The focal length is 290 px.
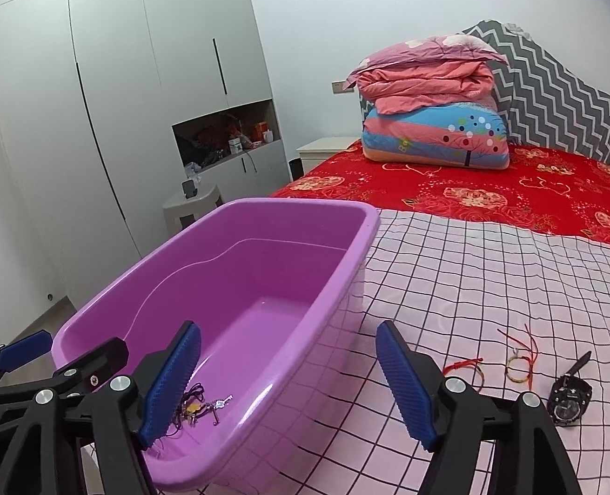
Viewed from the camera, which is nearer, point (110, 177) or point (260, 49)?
point (110, 177)

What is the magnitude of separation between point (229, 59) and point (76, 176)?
139.4 cm

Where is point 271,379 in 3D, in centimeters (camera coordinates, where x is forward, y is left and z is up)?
(15.8, 2.0, -7.9)

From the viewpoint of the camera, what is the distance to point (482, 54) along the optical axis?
76.6cm

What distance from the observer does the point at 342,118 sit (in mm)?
2066

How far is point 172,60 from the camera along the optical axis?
1411mm

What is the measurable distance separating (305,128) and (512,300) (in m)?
2.21

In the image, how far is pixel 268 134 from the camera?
236.1 cm

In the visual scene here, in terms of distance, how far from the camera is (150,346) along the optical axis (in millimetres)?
322

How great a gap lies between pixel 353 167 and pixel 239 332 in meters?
0.94

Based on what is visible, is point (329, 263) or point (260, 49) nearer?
point (329, 263)

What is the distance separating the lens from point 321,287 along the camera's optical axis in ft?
1.44

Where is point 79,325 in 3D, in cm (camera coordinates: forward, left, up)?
(23.6, 24.9, -8.4)

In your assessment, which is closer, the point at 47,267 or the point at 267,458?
the point at 267,458

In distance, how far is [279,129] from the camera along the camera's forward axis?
240.0 cm

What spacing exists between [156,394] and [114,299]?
281 millimetres

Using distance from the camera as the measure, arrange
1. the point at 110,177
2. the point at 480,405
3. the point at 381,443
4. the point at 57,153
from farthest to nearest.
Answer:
the point at 110,177 > the point at 57,153 > the point at 381,443 > the point at 480,405

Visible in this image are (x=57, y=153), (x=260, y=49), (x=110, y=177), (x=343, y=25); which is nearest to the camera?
(x=57, y=153)

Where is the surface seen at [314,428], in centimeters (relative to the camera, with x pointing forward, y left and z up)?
(29.1, -1.4, -21.4)

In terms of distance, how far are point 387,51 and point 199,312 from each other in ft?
4.08

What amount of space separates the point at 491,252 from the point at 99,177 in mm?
1724

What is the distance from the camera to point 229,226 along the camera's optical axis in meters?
0.44

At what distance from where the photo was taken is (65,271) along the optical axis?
3.785 ft
